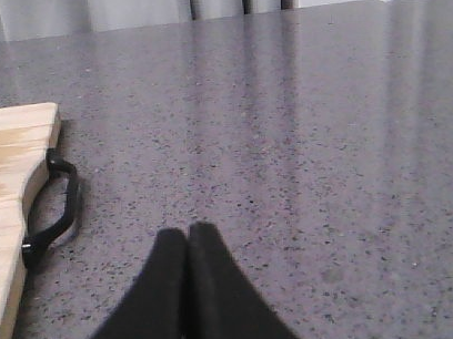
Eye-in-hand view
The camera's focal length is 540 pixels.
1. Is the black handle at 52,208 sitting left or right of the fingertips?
left
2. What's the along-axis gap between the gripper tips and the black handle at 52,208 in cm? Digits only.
18.2
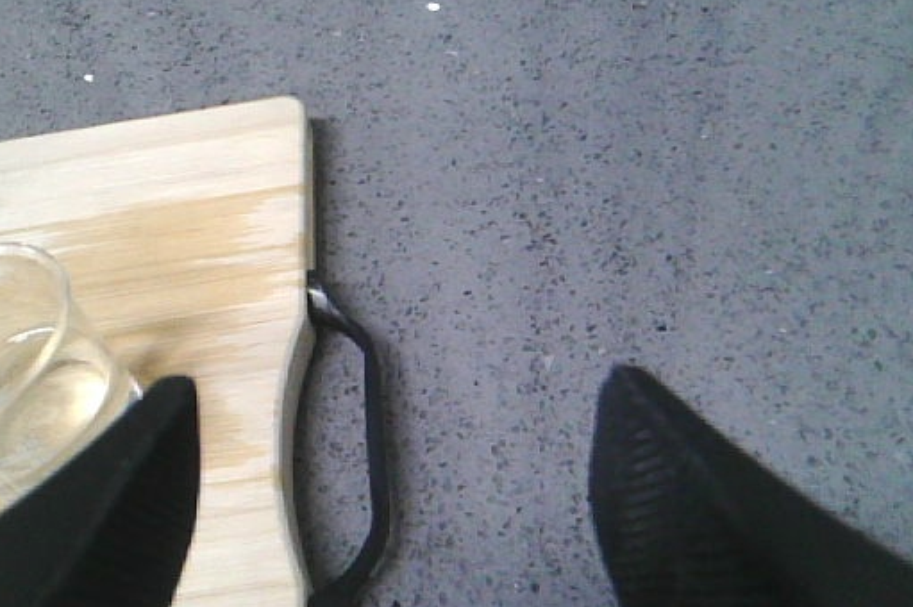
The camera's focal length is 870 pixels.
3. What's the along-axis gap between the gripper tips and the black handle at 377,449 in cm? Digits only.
9.9
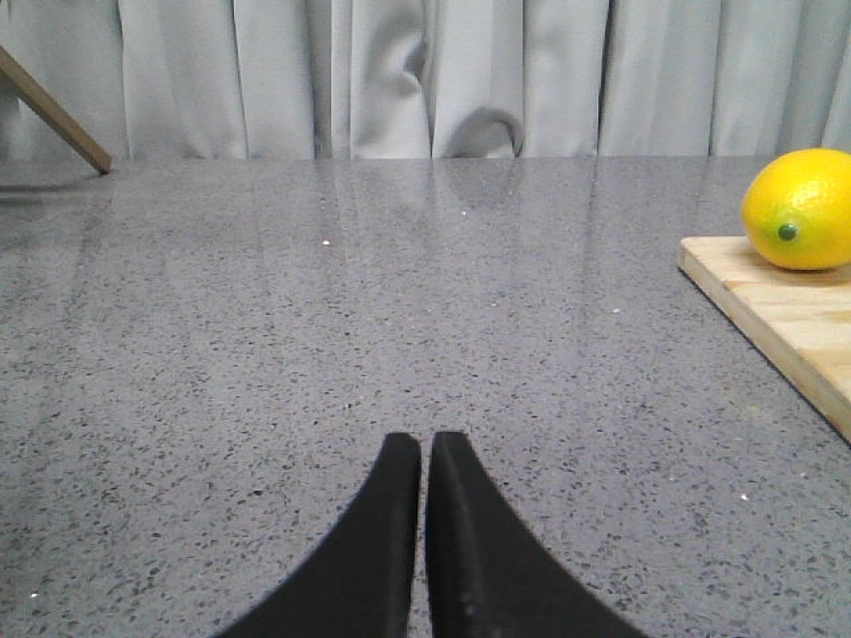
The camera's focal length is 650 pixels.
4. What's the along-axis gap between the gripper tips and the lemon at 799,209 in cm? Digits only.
22.6
